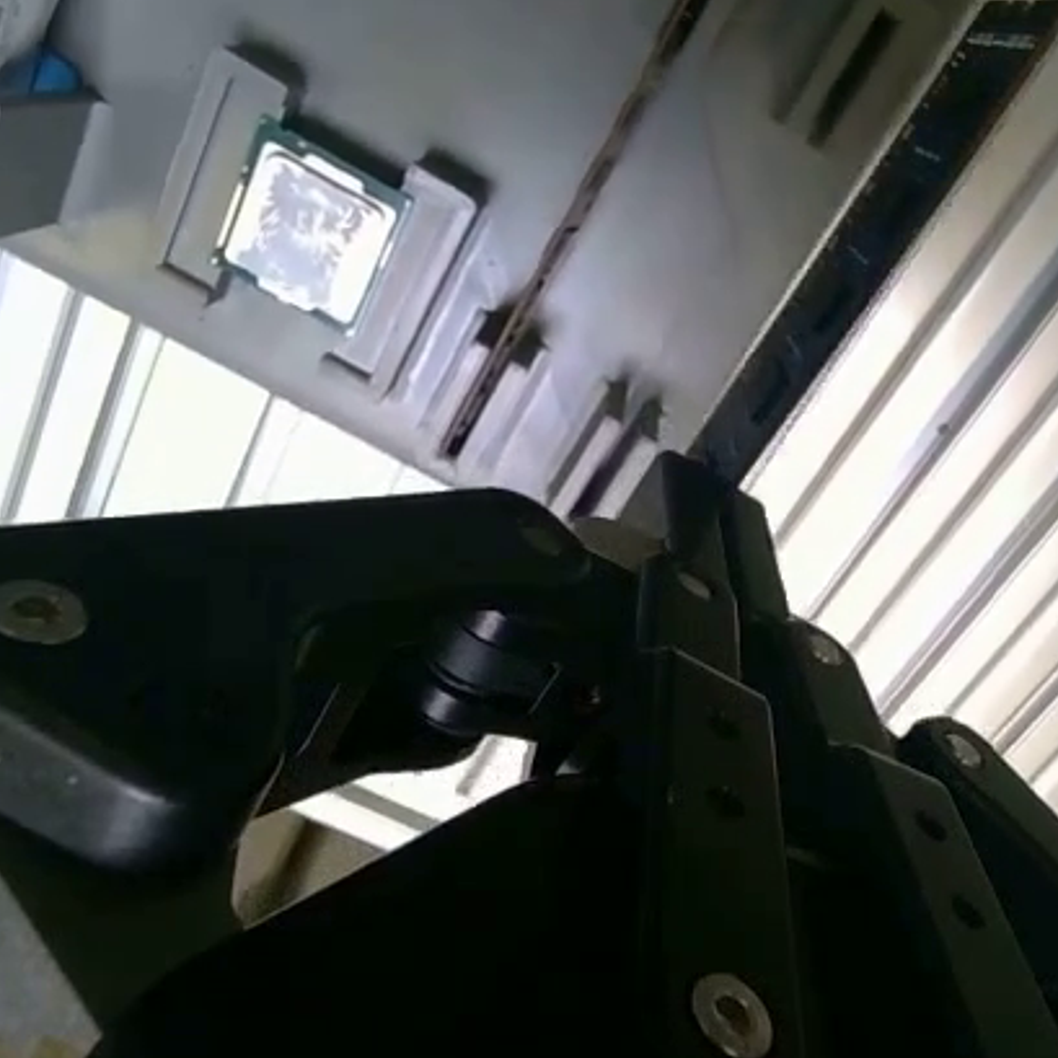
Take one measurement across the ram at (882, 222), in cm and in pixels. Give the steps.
Physical span ~ 7.8 cm
Edge pixels: (717, 468), (1033, 0)
Apparent span = sqrt((1033 - 717)**2 + (468 - 0)**2) = 565 px
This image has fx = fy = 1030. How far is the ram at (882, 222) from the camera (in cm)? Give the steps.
Distance from the camera = focal length * physical span / apparent span = 1030 * 7.8 / 565 = 14.2 cm
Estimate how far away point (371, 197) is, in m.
0.232
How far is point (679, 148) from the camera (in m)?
0.234
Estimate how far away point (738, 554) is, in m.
0.135
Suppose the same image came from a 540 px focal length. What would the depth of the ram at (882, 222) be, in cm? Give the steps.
Distance from the camera = focal length * physical span / apparent span = 540 * 7.8 / 565 = 7.5 cm
